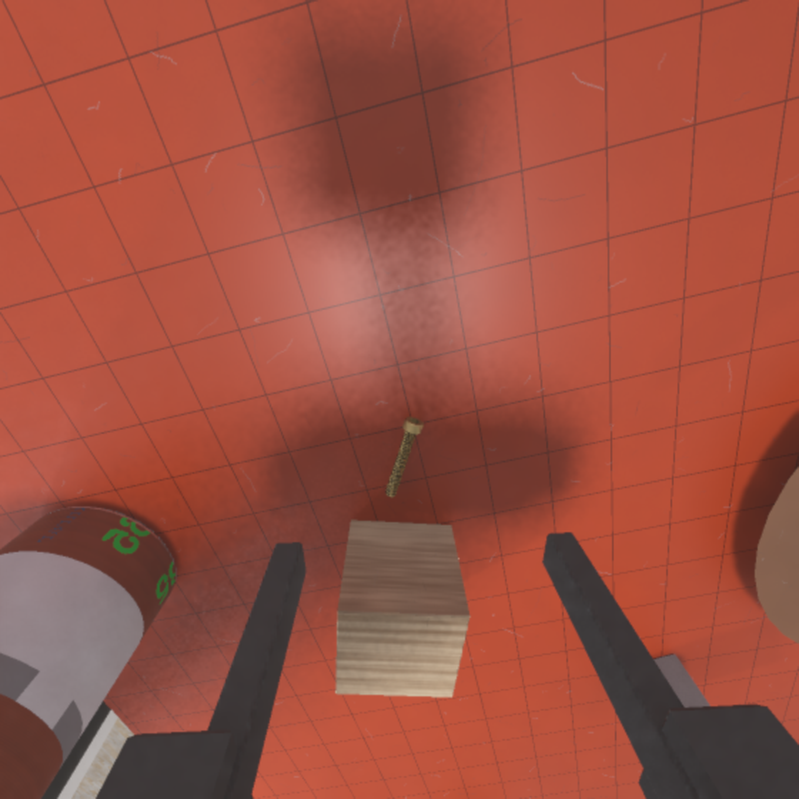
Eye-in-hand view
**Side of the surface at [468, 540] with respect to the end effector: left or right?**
right

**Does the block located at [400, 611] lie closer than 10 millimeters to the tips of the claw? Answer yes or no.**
no

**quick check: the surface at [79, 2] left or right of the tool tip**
left

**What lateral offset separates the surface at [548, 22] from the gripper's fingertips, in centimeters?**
right 3.5 centimeters

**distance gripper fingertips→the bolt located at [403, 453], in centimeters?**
approx. 4.1 centimeters

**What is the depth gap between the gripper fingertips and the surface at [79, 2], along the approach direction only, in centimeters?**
approx. 4.5 centimeters

